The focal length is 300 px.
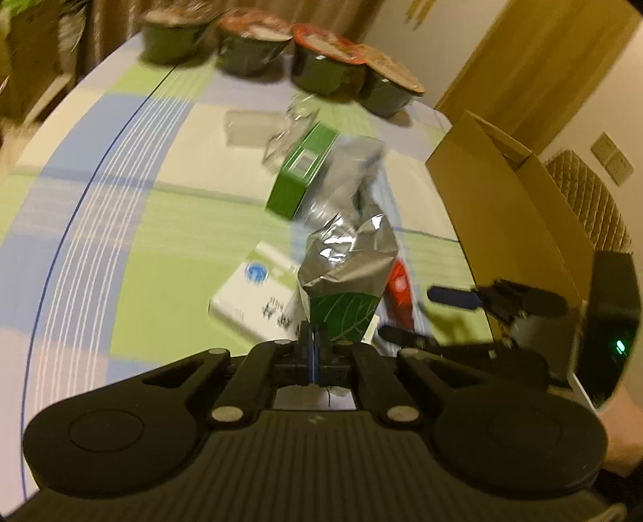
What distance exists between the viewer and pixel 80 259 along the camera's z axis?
0.194 metres

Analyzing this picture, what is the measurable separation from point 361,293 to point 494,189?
300mm

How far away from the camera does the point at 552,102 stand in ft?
2.053

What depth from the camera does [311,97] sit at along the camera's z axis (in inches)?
18.22

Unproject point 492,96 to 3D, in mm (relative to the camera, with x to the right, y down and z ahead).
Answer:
(488, -444, 639)

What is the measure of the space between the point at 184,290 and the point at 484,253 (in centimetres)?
34.7

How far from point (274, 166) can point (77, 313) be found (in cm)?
25.0

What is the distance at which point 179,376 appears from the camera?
7.7 cm

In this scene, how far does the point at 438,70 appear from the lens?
677 millimetres

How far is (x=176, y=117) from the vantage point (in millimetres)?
323

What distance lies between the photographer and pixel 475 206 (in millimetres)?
366

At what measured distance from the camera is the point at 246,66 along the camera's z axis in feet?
1.315

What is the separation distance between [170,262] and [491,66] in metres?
0.828

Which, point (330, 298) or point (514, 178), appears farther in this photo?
point (514, 178)

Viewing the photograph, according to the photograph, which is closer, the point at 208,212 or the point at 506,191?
the point at 208,212

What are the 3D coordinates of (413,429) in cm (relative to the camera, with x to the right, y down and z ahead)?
(2.1, 3.7, 5.5)

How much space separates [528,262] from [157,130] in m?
0.458

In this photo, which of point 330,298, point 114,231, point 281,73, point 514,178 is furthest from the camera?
point 281,73

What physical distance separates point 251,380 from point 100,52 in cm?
170.0

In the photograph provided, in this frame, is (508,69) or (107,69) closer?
(107,69)

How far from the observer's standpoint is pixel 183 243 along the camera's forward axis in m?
0.242

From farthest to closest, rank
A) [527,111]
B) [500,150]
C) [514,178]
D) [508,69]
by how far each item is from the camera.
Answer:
1. [527,111]
2. [508,69]
3. [500,150]
4. [514,178]

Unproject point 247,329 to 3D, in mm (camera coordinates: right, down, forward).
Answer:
(-48, 51, 203)
